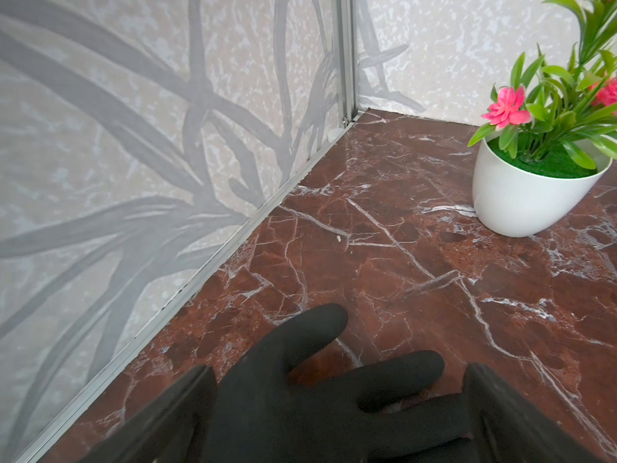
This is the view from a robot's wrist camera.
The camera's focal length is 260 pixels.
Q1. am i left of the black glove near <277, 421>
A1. no

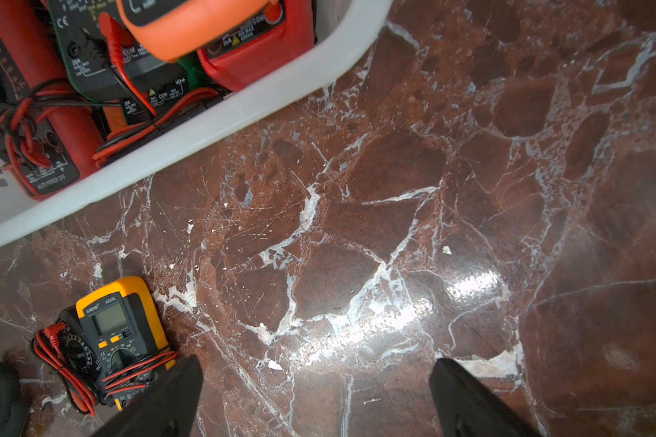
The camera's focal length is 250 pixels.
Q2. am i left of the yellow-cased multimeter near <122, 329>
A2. no

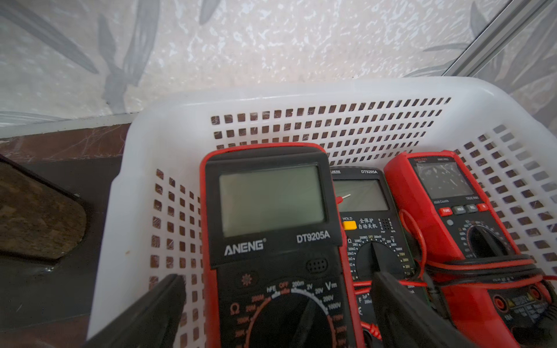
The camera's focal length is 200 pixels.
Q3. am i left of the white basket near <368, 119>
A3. yes

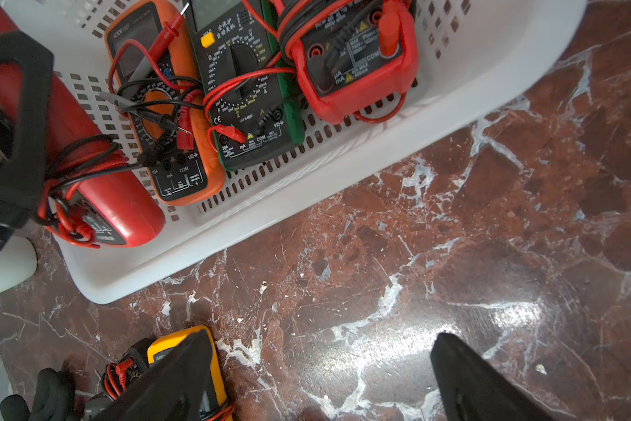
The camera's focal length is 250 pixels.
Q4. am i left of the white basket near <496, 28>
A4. yes

